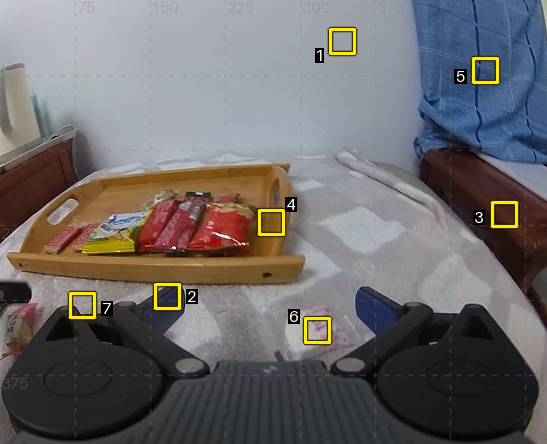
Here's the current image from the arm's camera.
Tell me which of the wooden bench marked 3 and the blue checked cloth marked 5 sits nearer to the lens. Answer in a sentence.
In the depth comparison of the wooden bench marked 3 and the blue checked cloth marked 5, the closer one is the wooden bench.
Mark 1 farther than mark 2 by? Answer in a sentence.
Relative to the camera, mark 1 is deeper than mark 2 by 41.1 cm.
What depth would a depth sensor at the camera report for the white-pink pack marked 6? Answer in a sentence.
The range from the camera to the white-pink pack marked 6 is 17.8 cm.
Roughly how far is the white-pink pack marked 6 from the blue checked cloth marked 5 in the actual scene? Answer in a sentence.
The distance from the white-pink pack marked 6 to the blue checked cloth marked 5 is 66.8 cm.
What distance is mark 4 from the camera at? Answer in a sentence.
The distance from the camera to mark 4 is 28.3 cm.
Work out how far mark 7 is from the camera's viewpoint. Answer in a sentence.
The z-distance from the camera to mark 7 is 21.7 cm.
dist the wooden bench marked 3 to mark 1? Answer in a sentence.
The wooden bench marked 3 and mark 1 are 49.1 cm apart.
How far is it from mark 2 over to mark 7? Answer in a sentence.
The 3D distance between mark 2 and mark 7 comes to 18.9 cm.
